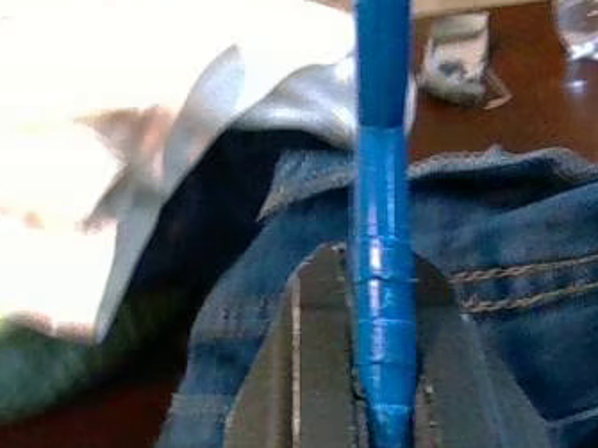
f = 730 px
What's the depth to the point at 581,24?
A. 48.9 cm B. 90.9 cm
A.
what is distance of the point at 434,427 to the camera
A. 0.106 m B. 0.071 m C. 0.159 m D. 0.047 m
B.
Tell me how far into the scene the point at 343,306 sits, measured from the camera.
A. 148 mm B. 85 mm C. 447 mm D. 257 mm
B.
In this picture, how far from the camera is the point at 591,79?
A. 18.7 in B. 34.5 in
A.
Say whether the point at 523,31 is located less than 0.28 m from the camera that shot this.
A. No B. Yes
A.
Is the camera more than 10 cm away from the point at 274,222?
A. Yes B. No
A.
